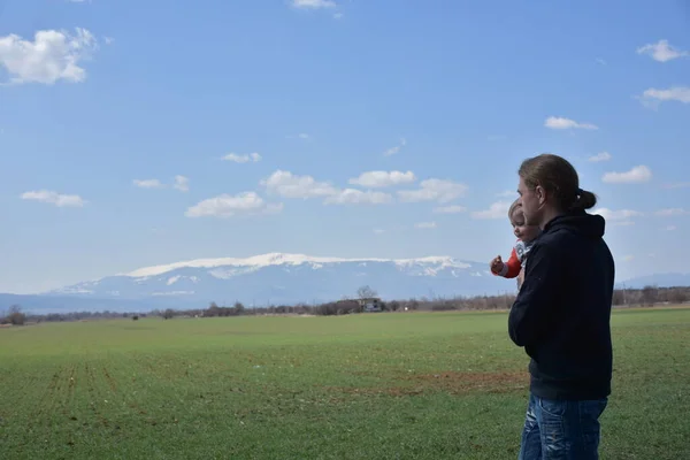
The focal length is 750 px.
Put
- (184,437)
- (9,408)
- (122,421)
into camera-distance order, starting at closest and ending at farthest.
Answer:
(184,437)
(122,421)
(9,408)

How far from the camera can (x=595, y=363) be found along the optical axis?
12.6 ft

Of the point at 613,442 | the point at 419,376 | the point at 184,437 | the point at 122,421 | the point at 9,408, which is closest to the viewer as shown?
the point at 613,442

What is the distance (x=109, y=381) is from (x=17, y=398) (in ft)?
15.3

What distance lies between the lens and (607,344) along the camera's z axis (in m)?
3.92

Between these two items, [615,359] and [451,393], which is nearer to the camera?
[451,393]

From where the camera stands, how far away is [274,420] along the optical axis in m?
15.5

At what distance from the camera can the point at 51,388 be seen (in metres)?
26.3

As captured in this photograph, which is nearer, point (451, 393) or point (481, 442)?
point (481, 442)

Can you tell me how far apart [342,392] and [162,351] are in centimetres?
3104

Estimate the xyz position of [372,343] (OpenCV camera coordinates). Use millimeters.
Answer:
(1697, 7112, 47375)

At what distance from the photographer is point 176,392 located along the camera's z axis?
22.2 m

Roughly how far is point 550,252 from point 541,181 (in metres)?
0.43

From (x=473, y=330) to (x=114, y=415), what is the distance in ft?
148

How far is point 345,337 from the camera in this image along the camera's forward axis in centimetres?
6000

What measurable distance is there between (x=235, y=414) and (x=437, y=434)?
5.87 metres

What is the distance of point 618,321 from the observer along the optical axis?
6253 cm

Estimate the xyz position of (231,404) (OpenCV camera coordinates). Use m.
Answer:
(-2.81, 4.32, 18.69)

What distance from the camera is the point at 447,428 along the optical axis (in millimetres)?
13055

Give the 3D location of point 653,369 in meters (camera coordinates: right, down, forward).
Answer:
(8.96, 4.06, 21.91)

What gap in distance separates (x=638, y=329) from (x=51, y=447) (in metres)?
40.3

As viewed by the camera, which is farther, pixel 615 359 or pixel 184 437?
pixel 615 359

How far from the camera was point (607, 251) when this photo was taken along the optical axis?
13.3 feet
